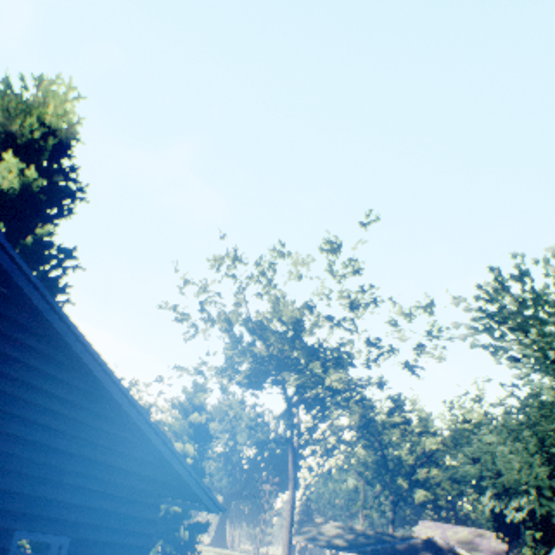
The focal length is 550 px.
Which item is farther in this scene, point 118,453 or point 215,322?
point 215,322

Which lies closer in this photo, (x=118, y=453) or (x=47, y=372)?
(x=47, y=372)

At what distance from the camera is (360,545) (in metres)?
40.2

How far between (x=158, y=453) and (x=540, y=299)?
17.0 m

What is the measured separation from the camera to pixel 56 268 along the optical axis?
2092 centimetres

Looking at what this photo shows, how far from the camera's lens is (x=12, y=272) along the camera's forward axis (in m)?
6.21

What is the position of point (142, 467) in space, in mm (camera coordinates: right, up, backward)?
(-2318, -3237, -8813)

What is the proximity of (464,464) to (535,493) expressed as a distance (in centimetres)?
619

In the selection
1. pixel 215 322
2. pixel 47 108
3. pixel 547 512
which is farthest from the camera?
pixel 547 512

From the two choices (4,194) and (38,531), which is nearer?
(38,531)

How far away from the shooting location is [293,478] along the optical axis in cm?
3534

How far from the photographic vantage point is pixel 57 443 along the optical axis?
7189mm

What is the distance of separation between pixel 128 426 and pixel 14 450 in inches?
85.8

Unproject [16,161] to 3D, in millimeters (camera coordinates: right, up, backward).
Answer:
(-9646, 4122, -20323)

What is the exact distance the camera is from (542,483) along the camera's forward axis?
134 ft

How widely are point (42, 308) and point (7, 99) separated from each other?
1805cm

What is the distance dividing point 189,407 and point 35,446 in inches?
1612

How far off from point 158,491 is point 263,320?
89.9 feet

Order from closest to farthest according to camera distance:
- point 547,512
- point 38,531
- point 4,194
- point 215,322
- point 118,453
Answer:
point 38,531, point 118,453, point 4,194, point 215,322, point 547,512

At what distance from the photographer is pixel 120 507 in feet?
27.0

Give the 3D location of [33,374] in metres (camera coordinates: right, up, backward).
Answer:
(-3.27, -1.29, -6.94)

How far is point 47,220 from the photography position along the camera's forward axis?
23122mm

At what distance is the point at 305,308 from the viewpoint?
107 feet
